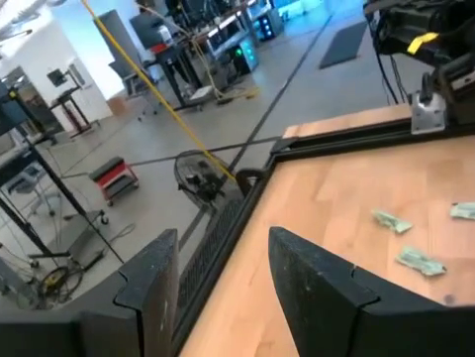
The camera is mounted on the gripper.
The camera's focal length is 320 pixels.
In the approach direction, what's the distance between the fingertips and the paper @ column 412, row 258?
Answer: ~26.4 centimeters
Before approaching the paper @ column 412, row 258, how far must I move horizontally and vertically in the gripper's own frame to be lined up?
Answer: 28.0 centimeters to the right, 18.2 centimeters down
